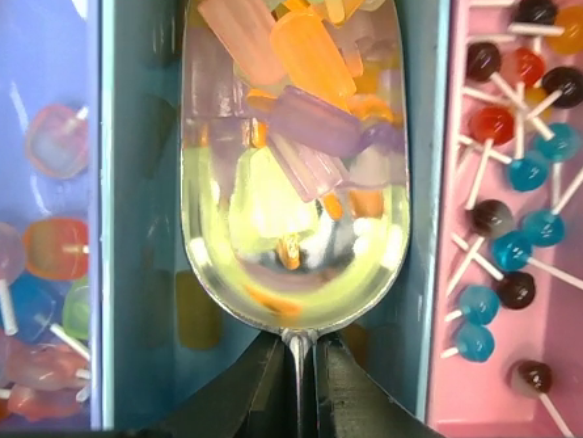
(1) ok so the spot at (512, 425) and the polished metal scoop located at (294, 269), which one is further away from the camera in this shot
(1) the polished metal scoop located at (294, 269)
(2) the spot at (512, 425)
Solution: 2
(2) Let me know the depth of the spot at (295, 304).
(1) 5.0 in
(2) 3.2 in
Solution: 1
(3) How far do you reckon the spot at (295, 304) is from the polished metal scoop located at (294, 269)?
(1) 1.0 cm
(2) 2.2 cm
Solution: 1
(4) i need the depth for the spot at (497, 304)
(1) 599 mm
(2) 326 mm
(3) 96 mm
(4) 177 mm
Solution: 4
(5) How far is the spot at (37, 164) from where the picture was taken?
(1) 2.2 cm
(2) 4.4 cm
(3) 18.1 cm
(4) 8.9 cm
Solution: 3
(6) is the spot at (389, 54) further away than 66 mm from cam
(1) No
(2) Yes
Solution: 2
